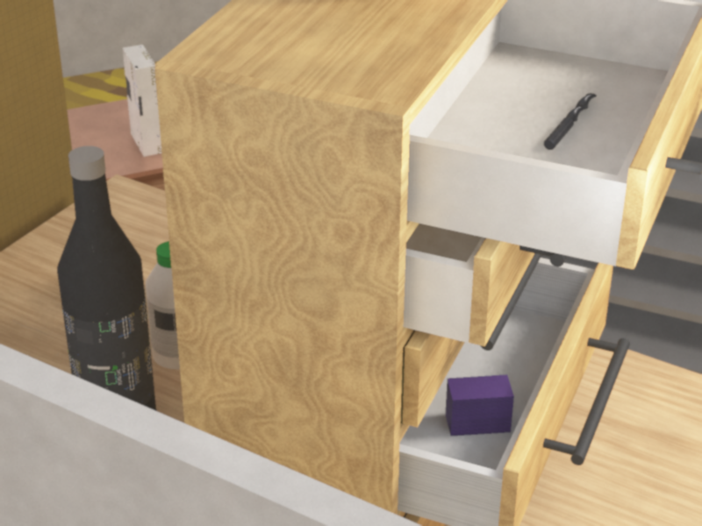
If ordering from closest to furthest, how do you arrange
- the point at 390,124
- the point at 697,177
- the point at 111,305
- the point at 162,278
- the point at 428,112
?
the point at 390,124
the point at 428,112
the point at 111,305
the point at 162,278
the point at 697,177

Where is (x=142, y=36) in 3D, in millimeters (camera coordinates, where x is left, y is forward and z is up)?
(591, 3886, 644)

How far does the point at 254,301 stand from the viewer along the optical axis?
1.005 metres

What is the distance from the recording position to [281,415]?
1.057m

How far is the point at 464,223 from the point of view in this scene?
0.924m

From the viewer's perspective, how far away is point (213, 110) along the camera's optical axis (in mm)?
927

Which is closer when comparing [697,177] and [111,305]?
[111,305]

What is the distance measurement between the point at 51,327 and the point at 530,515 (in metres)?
0.559

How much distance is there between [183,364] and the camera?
1069 millimetres

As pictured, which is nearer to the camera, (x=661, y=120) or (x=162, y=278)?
(x=661, y=120)

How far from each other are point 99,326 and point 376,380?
0.334 meters

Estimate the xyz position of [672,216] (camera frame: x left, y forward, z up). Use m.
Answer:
(-0.640, 2.725, 0.093)

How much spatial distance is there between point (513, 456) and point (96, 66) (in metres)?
3.049

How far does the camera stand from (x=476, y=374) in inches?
48.54

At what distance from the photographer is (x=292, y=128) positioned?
91.0 centimetres

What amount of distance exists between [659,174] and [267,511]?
44.3 cm

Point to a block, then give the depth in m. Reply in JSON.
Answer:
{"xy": [479, 405], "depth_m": 1.148}

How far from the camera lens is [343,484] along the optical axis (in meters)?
1.071
